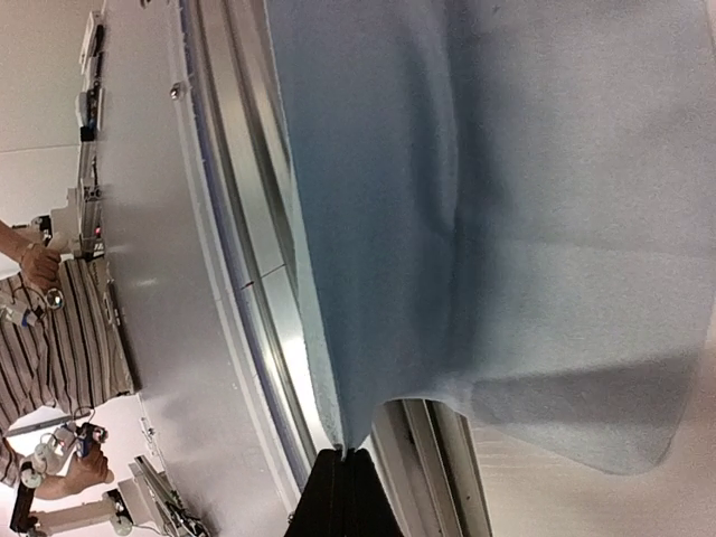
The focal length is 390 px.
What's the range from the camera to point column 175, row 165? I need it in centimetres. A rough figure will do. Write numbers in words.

twenty-one centimetres

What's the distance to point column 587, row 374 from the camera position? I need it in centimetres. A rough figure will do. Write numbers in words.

eight centimetres

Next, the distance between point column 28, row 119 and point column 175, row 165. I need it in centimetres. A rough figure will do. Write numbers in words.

one hundred forty-two centimetres

